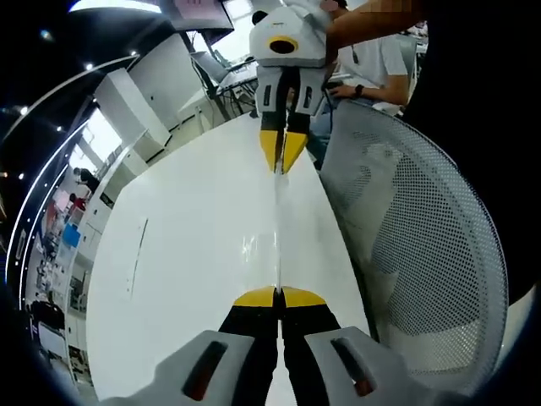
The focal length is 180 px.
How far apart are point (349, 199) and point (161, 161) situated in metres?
0.95

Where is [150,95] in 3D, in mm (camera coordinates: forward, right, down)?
(3022, -3140, -2728)

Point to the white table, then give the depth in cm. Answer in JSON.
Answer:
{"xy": [186, 254], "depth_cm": 37.0}

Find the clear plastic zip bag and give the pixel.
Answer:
(276, 241)

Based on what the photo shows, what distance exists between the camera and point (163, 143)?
3.22 m

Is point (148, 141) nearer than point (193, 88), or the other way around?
point (148, 141)

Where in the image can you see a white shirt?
(380, 63)

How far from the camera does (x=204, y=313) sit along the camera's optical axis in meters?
0.27

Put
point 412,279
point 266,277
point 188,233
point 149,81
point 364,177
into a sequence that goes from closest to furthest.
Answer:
point 412,279 → point 364,177 → point 266,277 → point 188,233 → point 149,81

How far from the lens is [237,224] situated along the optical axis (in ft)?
1.21

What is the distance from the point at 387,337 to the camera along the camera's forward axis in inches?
6.45

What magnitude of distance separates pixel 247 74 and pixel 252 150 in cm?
51.1

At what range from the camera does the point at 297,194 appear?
14.23 inches

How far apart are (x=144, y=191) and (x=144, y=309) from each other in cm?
58.6

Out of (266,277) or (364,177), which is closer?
(364,177)

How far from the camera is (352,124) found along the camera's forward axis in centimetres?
25.4

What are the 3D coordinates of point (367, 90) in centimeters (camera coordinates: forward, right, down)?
(65.3, 42.8, -54.2)

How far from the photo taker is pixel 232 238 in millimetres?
353

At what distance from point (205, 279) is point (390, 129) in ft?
1.32

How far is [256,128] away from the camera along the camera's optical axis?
1.961ft

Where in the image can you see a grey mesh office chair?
(423, 254)
